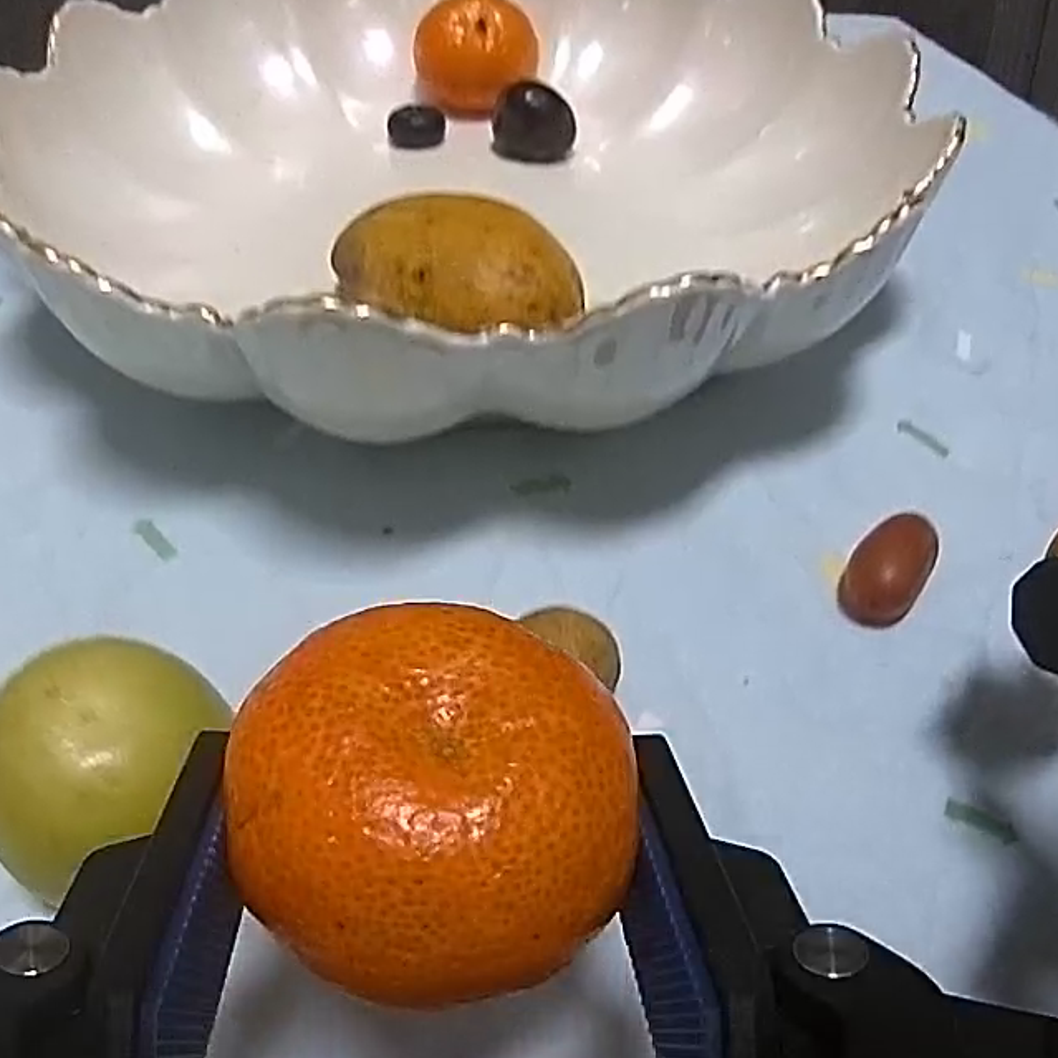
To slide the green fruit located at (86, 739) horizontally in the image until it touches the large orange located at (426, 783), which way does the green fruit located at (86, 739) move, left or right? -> right
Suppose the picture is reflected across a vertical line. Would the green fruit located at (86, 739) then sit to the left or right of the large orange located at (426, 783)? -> right
